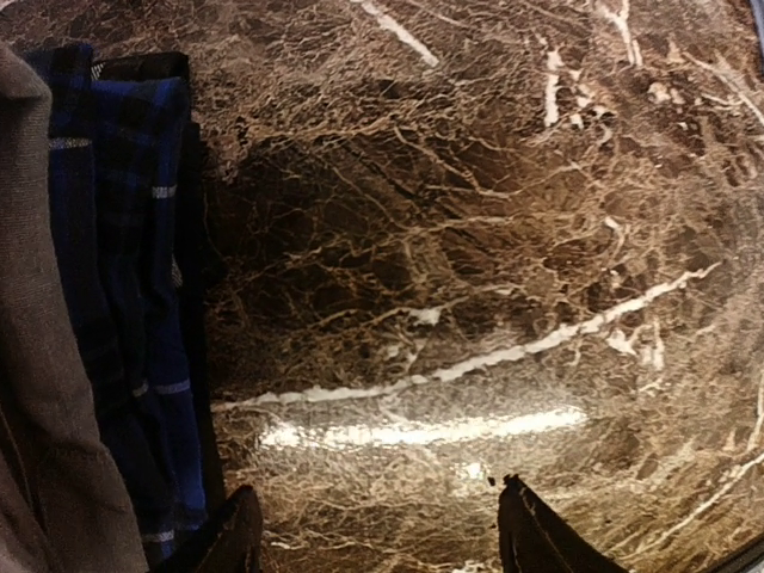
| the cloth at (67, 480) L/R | Left |
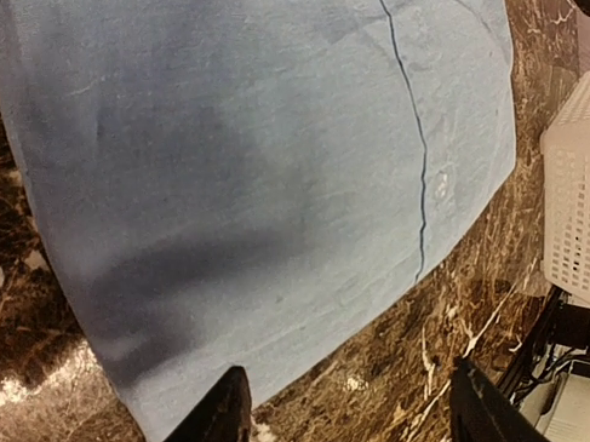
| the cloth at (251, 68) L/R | Left |
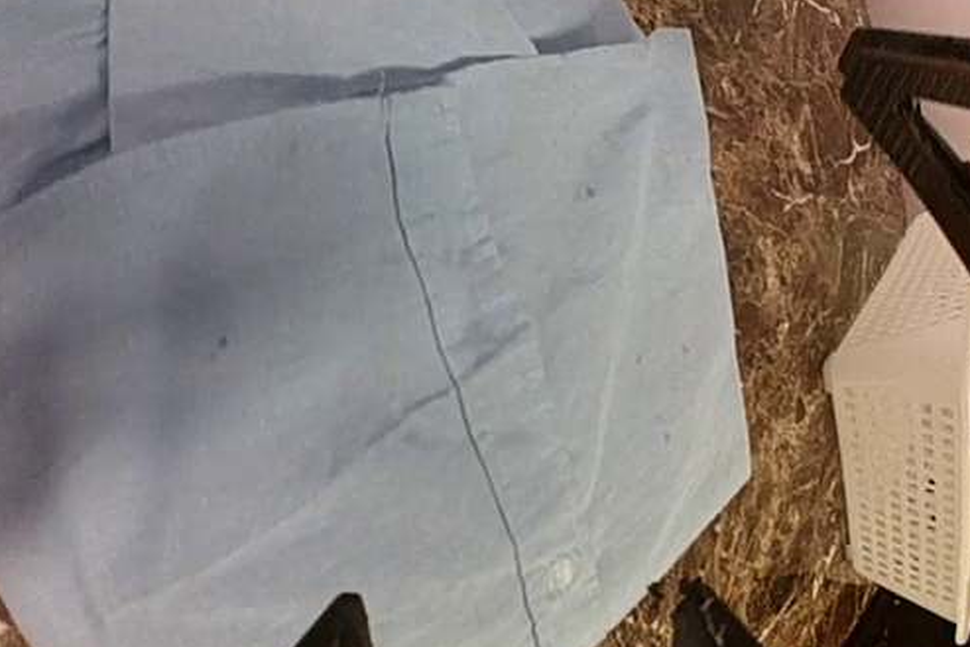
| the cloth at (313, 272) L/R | Left |
